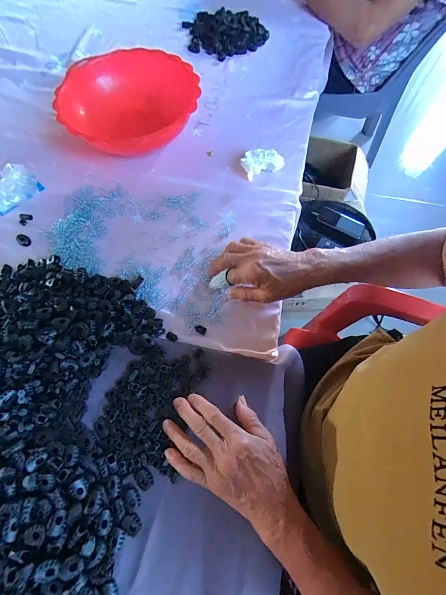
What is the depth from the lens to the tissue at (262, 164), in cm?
49.4
